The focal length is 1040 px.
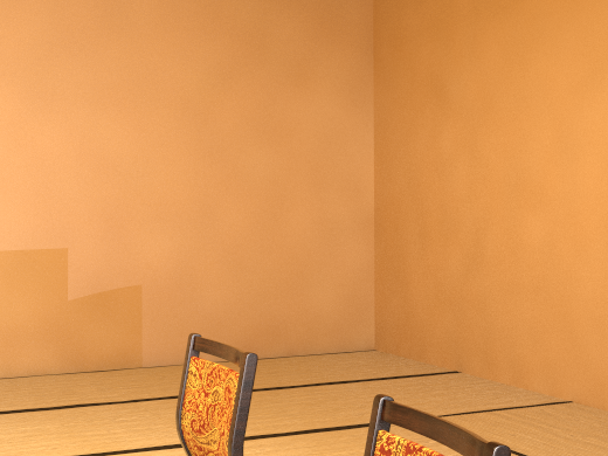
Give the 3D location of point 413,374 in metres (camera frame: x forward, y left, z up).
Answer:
(5.55, -0.59, -0.79)

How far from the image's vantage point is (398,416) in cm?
196

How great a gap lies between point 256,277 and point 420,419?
4319mm

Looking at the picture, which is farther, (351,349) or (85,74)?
(351,349)

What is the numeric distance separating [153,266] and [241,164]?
0.79m

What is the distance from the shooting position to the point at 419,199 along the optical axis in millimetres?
5996

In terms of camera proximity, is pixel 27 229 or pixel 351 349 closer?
pixel 27 229

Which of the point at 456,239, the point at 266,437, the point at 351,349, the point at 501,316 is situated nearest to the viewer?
the point at 266,437

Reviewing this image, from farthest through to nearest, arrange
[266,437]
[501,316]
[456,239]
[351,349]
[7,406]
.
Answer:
[351,349] → [456,239] → [501,316] → [7,406] → [266,437]

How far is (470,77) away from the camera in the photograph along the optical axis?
5495 millimetres

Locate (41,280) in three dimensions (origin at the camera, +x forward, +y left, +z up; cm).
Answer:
(567, 143, -29)

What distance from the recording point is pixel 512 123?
203 inches

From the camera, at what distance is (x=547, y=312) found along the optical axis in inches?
193

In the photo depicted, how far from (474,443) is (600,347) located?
3.08m

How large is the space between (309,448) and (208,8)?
3050mm

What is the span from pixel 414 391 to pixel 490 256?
2.71 feet

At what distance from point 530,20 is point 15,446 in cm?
305

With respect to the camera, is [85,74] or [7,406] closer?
[7,406]

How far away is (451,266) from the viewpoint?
5.68 metres

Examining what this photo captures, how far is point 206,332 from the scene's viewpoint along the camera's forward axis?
606 centimetres

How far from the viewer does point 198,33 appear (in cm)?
601

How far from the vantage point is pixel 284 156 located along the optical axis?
625 centimetres

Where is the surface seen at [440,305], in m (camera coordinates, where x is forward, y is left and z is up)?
(5.80, -0.77, -0.44)
